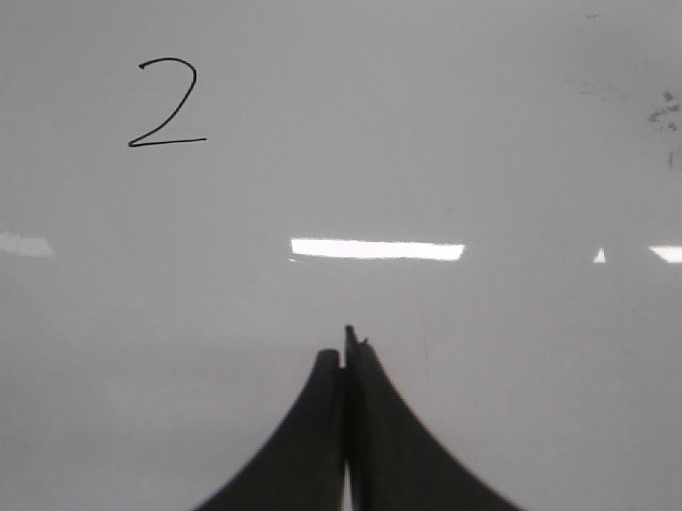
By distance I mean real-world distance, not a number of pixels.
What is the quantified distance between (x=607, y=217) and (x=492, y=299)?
10.1 centimetres

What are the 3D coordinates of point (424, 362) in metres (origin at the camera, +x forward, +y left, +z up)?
(0.360, -0.057, -0.073)

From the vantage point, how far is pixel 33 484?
0.365 metres

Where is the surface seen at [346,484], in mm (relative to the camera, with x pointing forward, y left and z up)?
(91, -1, -39)

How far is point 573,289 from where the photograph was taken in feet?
1.195

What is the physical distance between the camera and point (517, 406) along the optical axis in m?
0.357

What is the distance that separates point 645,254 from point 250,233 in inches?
10.91

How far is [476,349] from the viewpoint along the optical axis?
360 millimetres

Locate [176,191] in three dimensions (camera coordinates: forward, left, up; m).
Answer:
(0.374, 0.117, 0.046)

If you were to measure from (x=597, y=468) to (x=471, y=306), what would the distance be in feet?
0.440

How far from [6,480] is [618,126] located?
1.626 ft

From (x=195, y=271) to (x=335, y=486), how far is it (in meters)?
0.319

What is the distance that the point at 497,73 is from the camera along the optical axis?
382 mm

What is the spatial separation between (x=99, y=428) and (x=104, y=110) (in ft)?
0.737

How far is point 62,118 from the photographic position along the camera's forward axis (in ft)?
1.255

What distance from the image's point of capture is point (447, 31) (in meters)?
0.385

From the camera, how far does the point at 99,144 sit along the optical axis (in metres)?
0.379

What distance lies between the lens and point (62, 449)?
365 millimetres
